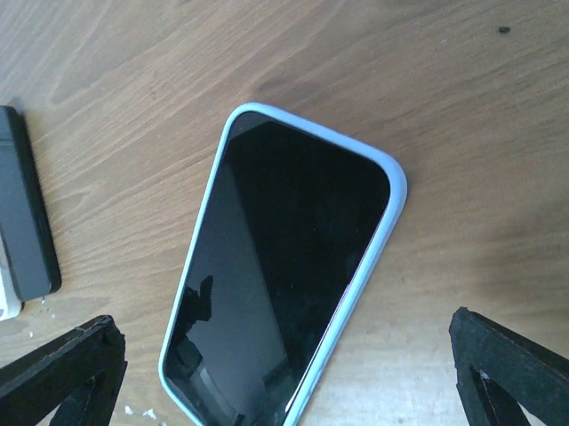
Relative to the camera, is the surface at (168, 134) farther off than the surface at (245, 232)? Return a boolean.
true
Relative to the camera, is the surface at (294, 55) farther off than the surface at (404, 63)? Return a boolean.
true
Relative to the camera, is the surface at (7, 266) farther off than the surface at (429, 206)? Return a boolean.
true
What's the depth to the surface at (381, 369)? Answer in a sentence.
Looking through the camera, the surface at (381, 369) is about 0.126 m away.
